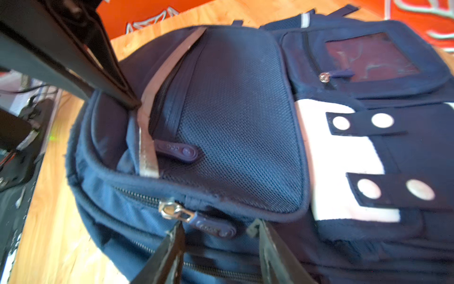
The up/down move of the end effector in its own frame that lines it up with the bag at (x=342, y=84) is 5.6 cm up.
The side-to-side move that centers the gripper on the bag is 14.0 cm to the right.
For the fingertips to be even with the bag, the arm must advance 12.3 cm.
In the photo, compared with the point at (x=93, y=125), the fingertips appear lower.
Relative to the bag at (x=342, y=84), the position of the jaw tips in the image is lower.
